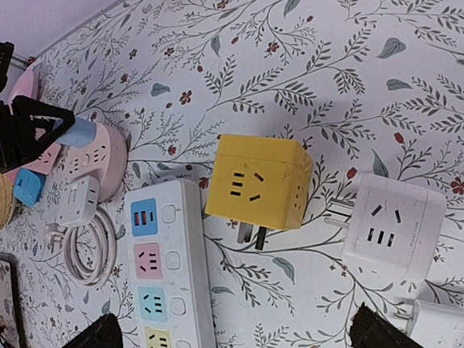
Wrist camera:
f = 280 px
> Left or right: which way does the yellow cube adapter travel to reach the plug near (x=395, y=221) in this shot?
Right
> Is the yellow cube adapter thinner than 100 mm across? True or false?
True
